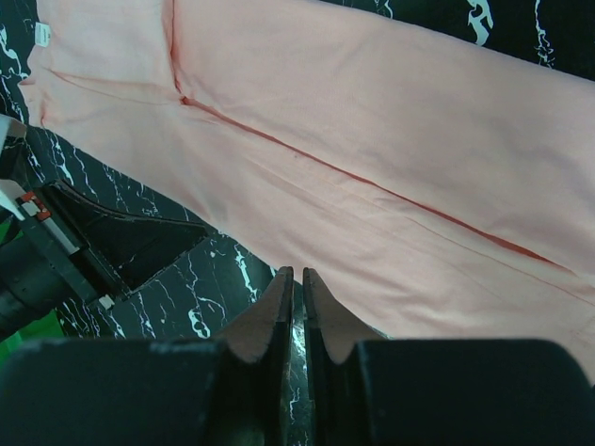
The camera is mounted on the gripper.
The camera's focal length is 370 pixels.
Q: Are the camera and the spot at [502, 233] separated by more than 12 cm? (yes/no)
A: yes
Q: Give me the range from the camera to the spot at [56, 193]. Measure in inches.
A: approx. 10 in
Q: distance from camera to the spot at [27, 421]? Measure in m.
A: approx. 0.03 m
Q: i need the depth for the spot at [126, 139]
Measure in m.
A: approx. 0.42 m
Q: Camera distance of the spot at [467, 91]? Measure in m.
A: approx. 0.25 m
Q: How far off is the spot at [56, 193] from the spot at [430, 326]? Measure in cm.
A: approx. 30 cm
